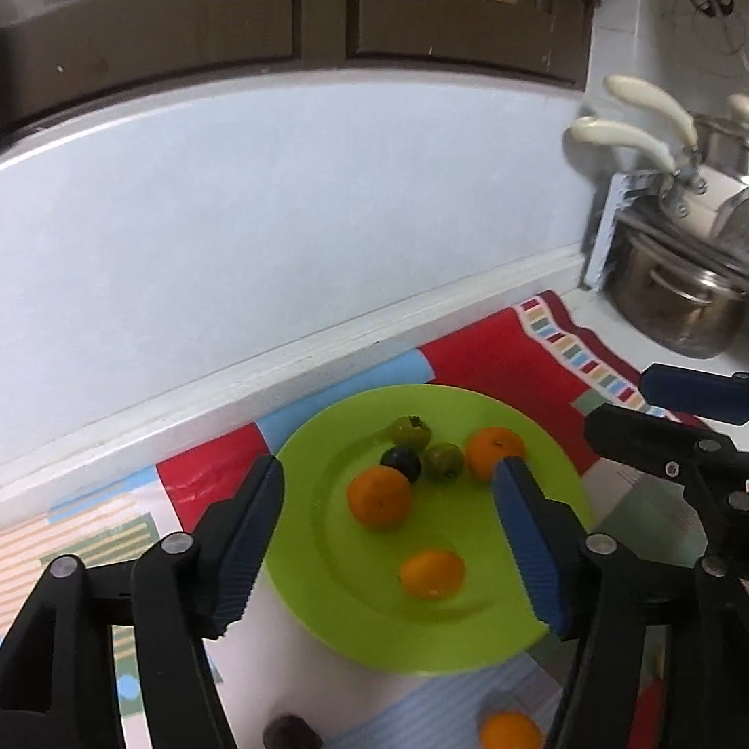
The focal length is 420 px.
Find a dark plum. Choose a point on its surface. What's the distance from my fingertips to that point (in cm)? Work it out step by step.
Where the fingertips would meet: pixel (388, 464), depth ≈ 13.1 cm
Dark plum: pixel (399, 462), depth ≈ 27.0 cm
Forward = object depth - fingertip depth = 27.0 - 13.1 = 13.9 cm
Right of the fingertips ≈ 0.7 cm
Down from the fingertips ≈ 3.6 cm
Distance = √(forward² + right² + down²) = √(13.9² + 0.7² + 3.6²) = 14.4 cm
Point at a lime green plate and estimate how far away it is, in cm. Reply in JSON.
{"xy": [460, 636], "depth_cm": 19.1}
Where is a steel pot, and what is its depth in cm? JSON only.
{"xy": [676, 302], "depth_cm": 38.2}
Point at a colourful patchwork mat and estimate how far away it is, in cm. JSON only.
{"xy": [530, 351], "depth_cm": 39.8}
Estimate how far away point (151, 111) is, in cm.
16.4
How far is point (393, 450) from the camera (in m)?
0.275
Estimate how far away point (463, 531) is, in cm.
25.4
